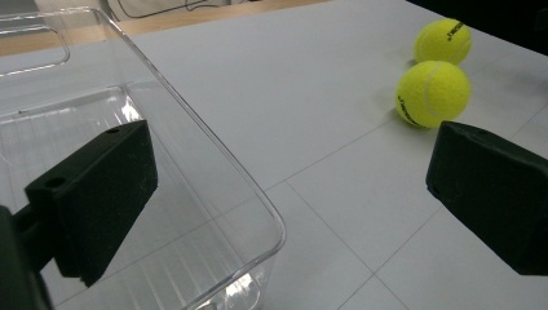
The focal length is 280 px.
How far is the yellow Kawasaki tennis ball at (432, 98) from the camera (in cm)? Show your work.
Real span ≈ 6.2 cm
Edges: (432, 61), (432, 127)
Span in the image = 127 - 61 = 66 px
Depth = focal length · real span / span in the image = 280 · 6.2 / 66 = 26.3 cm
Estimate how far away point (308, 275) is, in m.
0.171
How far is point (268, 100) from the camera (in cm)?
29.3
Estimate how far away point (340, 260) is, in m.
0.181
